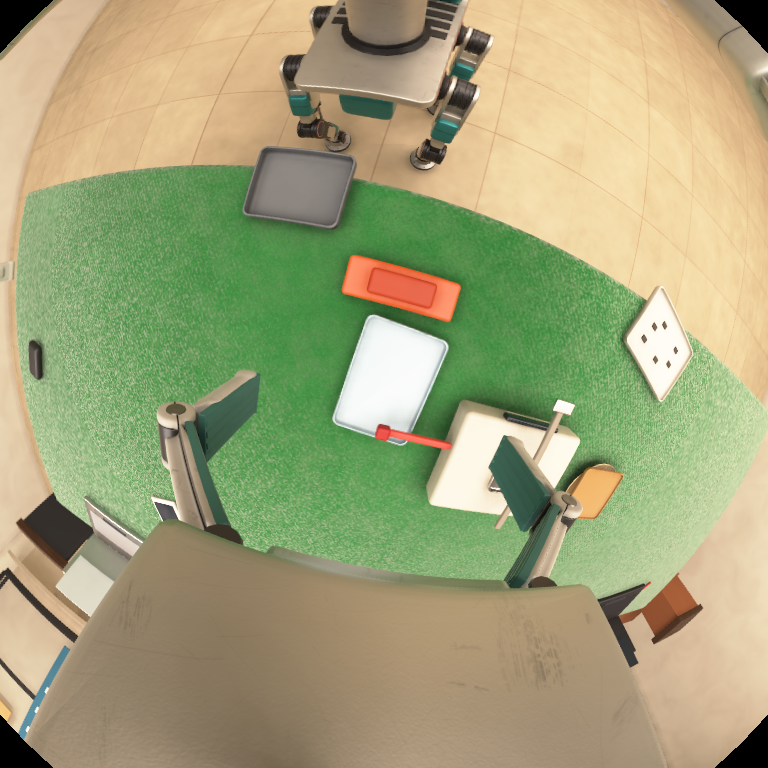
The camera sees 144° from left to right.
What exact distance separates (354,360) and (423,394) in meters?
0.10

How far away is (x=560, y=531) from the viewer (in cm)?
10.3

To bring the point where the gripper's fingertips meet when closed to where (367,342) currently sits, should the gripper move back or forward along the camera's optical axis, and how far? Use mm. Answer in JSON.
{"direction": "forward", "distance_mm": 220}

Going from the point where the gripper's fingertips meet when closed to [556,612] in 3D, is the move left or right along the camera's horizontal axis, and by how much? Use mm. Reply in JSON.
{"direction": "right", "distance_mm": 36}

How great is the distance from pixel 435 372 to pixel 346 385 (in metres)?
0.12

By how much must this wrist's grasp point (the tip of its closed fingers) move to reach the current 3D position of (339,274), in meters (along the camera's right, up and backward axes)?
(-0.054, 0.161, -0.194)

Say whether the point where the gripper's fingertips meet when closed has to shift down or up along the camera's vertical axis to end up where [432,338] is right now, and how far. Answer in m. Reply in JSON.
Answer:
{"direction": "up", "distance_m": 0.082}

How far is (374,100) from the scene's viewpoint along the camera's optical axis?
461 mm

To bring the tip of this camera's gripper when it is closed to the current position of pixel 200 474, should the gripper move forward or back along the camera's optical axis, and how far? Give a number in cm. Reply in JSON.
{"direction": "back", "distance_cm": 9.3}

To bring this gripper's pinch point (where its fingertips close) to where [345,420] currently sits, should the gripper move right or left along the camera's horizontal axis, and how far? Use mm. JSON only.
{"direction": "left", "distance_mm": 53}

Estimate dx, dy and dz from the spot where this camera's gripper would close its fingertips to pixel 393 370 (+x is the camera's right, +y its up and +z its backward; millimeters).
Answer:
(14, 41, -232)

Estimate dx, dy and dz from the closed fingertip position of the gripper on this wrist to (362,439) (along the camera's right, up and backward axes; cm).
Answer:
(-3.0, -5.8, -27.0)

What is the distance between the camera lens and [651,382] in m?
0.39

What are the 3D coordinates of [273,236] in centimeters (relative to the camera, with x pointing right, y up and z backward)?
(-14.4, 19.2, -34.8)

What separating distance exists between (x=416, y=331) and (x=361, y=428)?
15.7cm

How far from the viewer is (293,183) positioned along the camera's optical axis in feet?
1.05

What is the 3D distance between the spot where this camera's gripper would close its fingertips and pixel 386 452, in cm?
28.8

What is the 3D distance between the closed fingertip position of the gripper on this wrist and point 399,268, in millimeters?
238

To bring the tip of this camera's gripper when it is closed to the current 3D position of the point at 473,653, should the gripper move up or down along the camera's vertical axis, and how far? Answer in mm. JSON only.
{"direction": "down", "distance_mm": 20}

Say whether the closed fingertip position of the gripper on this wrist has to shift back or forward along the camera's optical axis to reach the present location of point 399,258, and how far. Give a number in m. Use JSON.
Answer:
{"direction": "forward", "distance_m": 0.187}
